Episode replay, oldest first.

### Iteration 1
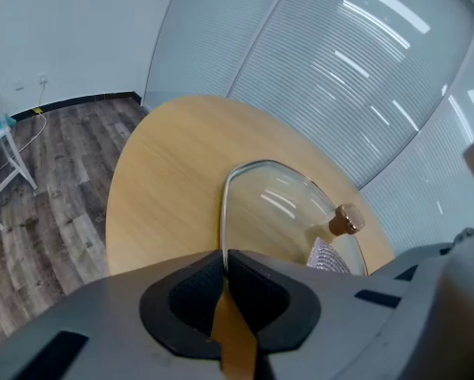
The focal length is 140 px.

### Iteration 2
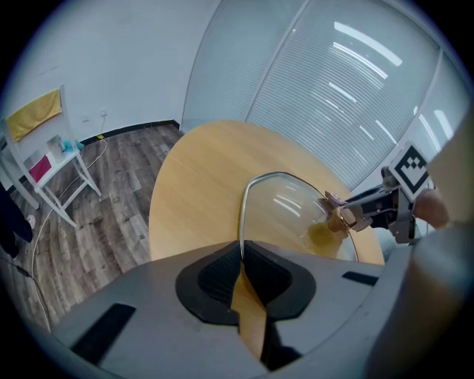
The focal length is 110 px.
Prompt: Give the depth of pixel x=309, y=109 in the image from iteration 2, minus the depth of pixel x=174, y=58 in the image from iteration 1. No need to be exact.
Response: -31 cm.

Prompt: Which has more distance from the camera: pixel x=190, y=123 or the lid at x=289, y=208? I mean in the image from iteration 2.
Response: Pixel x=190, y=123.

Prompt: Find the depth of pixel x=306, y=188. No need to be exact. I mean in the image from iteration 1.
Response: 28 cm.

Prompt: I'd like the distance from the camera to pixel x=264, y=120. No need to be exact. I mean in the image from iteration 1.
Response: 52 cm.

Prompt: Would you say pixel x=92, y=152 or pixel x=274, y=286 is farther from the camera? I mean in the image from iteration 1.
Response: Pixel x=92, y=152.

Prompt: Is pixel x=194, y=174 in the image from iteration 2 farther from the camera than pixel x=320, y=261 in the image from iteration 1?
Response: Yes.

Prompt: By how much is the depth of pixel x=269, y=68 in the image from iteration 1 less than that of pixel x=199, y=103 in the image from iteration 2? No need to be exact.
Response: 45 cm.

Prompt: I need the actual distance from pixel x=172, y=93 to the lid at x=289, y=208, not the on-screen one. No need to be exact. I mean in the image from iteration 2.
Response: 193 cm.

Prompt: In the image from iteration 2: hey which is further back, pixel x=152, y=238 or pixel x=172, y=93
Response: Pixel x=172, y=93.

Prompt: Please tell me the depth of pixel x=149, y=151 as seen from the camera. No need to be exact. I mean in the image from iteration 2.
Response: 106 cm.

